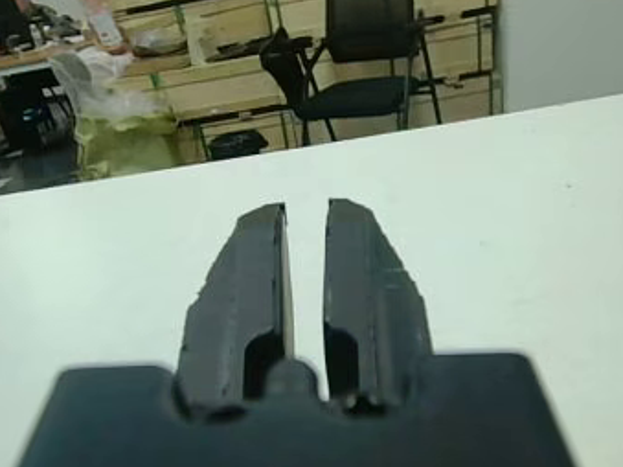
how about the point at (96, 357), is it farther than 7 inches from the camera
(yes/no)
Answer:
Yes.
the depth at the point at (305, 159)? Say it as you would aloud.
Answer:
Twenty-five inches.
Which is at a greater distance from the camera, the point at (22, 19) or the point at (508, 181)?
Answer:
The point at (22, 19).
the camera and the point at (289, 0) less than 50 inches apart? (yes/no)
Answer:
No.
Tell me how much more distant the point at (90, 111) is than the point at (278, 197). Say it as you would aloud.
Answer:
Eighty inches.
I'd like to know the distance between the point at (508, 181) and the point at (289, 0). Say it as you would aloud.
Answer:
One hundred one inches.
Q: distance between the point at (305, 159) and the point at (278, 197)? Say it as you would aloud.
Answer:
Four inches.
